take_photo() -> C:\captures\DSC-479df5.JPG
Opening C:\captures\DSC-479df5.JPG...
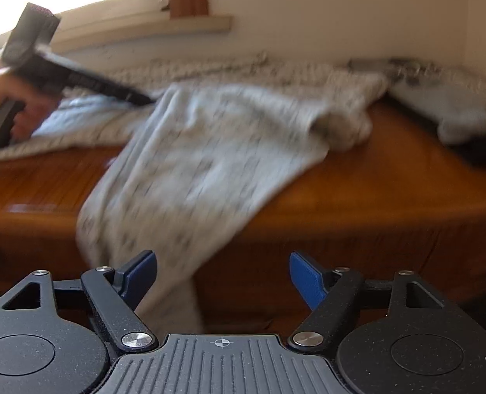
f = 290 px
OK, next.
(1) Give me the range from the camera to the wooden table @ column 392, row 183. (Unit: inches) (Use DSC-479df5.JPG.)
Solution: 8.1 in
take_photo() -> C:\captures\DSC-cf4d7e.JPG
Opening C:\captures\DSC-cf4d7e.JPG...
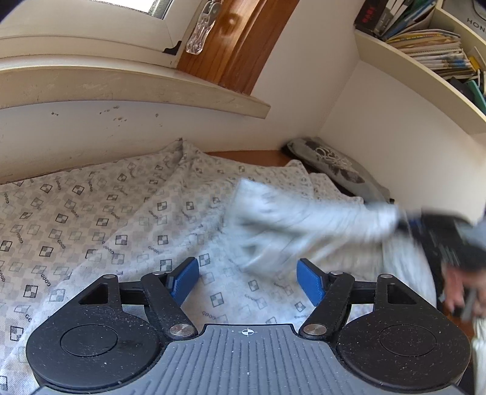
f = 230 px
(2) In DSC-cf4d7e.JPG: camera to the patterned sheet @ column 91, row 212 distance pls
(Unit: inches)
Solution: 6.0 in
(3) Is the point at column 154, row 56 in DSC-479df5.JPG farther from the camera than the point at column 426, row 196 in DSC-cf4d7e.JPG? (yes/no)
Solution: no
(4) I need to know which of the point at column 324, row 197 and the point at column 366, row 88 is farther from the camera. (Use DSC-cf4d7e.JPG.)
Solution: the point at column 366, row 88
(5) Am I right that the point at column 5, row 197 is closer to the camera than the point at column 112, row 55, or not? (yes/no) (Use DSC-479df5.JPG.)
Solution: yes
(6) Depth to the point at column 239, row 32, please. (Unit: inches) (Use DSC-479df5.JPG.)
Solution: 18.4 in
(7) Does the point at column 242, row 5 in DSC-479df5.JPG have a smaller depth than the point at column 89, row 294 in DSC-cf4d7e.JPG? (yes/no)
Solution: no
